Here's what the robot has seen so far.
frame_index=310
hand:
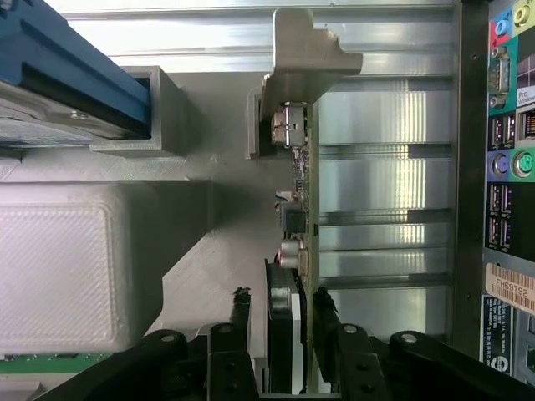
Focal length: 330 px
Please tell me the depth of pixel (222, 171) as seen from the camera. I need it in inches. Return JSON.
{"value_in": 7.5}
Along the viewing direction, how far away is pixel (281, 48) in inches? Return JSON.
{"value_in": 2.7}
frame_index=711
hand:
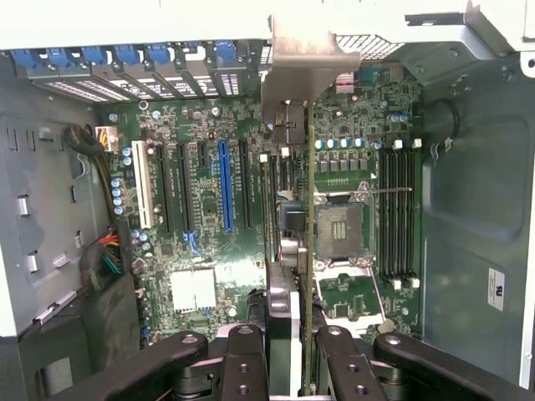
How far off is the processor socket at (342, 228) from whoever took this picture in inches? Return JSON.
{"value_in": 13.7}
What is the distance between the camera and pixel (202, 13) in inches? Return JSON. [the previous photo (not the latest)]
{"value_in": 7.4}
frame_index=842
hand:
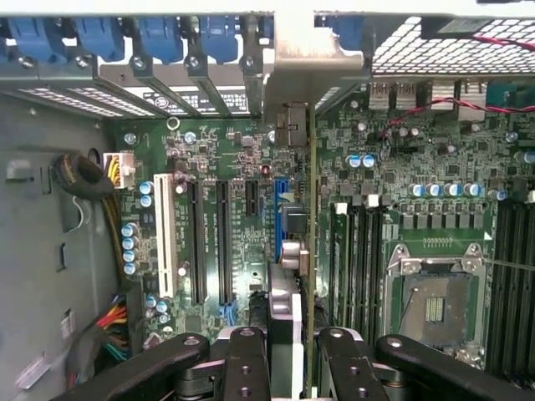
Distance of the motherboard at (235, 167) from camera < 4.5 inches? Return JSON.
{"value": false}
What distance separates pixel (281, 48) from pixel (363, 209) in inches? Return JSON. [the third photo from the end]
{"value_in": 5.7}
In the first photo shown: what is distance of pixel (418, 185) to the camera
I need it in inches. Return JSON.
{"value_in": 7.7}
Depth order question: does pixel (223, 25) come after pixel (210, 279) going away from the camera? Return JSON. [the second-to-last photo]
{"value": false}
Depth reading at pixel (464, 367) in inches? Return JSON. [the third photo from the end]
{"value_in": 3.3}
